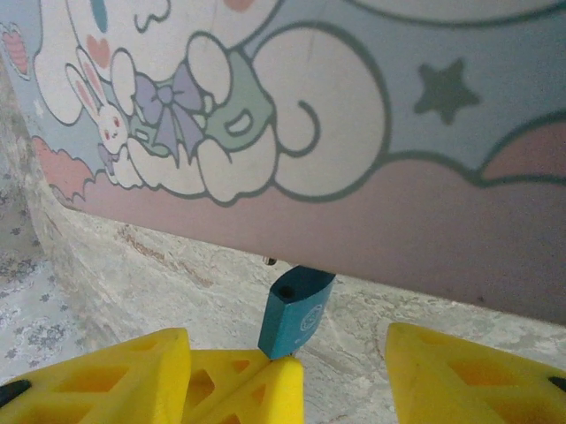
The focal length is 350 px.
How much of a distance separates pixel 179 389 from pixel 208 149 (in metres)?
0.062

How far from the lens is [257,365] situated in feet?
0.376

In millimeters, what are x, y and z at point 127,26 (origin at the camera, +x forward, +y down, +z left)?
(63, -35, 29)

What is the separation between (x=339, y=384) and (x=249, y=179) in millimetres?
145

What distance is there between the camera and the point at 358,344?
0.151 meters

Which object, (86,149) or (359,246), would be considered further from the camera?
(86,149)

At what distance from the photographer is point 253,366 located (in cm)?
11.5

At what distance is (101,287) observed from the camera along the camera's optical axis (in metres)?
0.371

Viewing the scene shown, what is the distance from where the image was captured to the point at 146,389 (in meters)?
0.068

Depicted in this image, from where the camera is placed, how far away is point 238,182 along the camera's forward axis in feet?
0.201

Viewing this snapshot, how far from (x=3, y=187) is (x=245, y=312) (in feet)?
1.817

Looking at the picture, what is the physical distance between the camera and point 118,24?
6.5 centimetres

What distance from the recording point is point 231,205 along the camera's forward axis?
6.4cm

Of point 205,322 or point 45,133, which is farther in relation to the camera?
point 205,322

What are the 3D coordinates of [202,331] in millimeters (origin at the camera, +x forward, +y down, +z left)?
(247, 86, 59)

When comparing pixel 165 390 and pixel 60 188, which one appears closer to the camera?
pixel 165 390

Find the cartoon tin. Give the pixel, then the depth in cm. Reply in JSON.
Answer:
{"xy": [354, 132], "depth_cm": 4.7}

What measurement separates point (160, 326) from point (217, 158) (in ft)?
0.899
